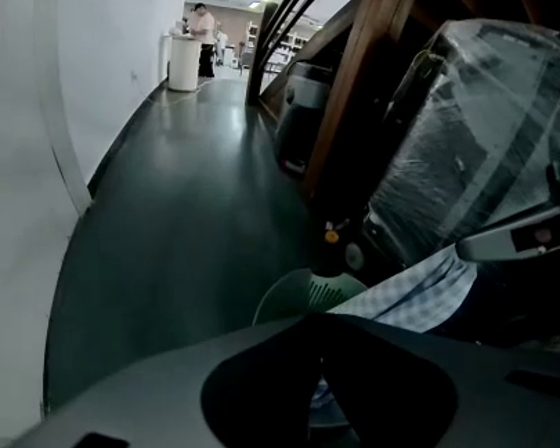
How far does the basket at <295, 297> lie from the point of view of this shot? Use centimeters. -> Approximately 58.2 centimeters
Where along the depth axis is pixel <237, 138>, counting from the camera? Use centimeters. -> Approximately 166.9 centimeters
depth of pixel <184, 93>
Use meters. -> Approximately 2.454 meters
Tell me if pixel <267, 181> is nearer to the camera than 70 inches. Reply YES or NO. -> YES
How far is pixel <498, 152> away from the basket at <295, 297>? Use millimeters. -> Approximately 657 millimeters
